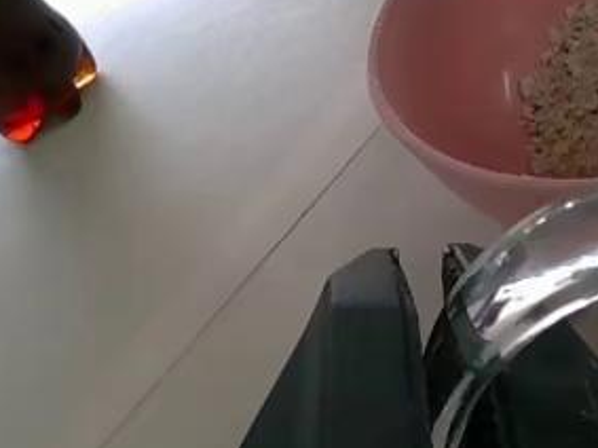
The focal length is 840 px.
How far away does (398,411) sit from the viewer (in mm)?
66

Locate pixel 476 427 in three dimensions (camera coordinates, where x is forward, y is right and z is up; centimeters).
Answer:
(7.1, 1.5, -1.7)

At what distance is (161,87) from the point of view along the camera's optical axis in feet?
1.22

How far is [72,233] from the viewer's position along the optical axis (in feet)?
1.09

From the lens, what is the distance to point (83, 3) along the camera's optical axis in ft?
1.54

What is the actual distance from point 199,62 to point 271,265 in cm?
14.1

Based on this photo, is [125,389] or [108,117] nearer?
[125,389]

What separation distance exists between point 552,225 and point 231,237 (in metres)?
0.21

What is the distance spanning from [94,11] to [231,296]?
0.26m

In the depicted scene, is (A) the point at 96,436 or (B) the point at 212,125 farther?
(B) the point at 212,125

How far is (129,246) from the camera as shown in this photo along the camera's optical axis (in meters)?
0.30

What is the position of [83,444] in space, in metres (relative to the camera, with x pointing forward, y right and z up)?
(0.254, -0.065, -0.067)

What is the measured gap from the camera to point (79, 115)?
1.288ft

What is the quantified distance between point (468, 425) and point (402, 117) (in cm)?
13.4

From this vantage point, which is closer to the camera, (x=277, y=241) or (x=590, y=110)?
(x=590, y=110)

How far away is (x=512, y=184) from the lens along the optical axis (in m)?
0.16

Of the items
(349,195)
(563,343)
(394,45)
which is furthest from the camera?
(349,195)

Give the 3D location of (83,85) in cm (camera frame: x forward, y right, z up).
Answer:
(40.0, -10.2, 6.6)

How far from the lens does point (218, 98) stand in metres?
0.34

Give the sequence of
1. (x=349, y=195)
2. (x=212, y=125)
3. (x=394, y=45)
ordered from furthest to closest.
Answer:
(x=212, y=125)
(x=349, y=195)
(x=394, y=45)

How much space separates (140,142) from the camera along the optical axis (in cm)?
35.1

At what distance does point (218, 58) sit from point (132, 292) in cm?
12.4

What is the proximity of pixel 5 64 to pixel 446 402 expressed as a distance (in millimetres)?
339
